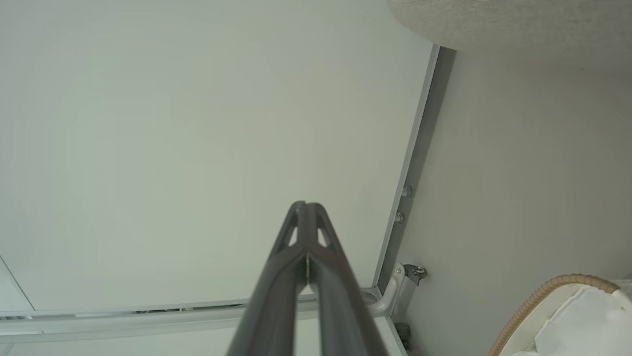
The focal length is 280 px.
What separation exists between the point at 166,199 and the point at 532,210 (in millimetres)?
826

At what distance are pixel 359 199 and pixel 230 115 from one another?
43.7 cm

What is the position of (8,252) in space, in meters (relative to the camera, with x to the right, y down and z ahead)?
(-0.893, 0.216, 0.716)

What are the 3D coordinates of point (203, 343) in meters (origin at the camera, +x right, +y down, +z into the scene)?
(-0.320, 0.472, 0.759)

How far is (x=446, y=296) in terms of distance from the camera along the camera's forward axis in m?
0.750

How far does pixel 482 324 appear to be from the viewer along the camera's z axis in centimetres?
62.9

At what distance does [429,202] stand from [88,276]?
1.067 m

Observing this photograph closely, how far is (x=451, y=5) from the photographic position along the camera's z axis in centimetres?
25.3

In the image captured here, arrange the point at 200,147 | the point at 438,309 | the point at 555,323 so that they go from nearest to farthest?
1. the point at 555,323
2. the point at 200,147
3. the point at 438,309

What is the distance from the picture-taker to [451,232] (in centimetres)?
73.3

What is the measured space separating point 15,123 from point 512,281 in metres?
1.124

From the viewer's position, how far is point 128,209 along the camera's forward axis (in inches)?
28.57

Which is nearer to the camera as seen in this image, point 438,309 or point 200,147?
point 200,147

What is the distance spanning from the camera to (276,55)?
2.061 feet

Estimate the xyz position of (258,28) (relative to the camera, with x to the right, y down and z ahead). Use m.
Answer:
(-0.123, -0.320, 0.598)

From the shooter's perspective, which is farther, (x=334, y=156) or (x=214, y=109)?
(x=334, y=156)

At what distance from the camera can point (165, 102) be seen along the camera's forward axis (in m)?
0.629

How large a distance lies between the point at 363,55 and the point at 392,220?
1.634ft

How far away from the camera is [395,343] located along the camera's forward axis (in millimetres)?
831

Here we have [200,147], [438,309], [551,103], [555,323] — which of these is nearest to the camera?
[555,323]

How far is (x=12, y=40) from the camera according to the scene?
20.09 inches

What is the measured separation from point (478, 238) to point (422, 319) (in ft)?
1.192

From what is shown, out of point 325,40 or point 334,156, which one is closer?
point 325,40
